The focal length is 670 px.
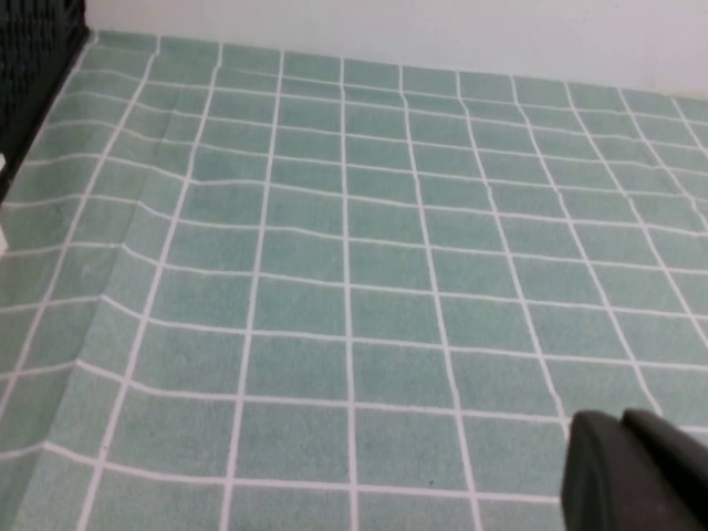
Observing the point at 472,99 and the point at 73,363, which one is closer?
the point at 73,363

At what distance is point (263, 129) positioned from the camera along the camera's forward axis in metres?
0.431

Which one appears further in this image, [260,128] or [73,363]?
[260,128]

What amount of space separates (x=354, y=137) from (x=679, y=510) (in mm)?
378

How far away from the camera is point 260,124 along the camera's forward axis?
0.436 m

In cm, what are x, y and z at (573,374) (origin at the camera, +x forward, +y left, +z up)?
(31.6, -10.7, -4.8)

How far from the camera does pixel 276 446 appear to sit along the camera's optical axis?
262 mm

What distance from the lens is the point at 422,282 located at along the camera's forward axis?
0.345 m

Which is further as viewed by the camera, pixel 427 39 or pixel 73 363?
pixel 427 39

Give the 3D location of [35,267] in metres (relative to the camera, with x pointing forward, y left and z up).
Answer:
(0.306, 0.140, 0.003)

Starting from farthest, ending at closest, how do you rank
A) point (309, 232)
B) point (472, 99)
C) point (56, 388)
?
1. point (472, 99)
2. point (309, 232)
3. point (56, 388)

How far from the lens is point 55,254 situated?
313 mm

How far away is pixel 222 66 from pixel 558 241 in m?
0.266

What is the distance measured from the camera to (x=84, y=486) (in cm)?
23.5

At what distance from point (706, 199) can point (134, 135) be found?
1.210 feet

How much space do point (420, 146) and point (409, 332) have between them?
169 millimetres

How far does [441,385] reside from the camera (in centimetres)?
29.8

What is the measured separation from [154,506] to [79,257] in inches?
5.17

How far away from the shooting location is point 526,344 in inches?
12.79

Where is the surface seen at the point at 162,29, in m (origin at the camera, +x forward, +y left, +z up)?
(0.501, 0.136, 0.182)

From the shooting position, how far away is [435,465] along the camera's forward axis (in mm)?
269

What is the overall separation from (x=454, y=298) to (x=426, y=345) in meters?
0.038

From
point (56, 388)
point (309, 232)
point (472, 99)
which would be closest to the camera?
point (56, 388)
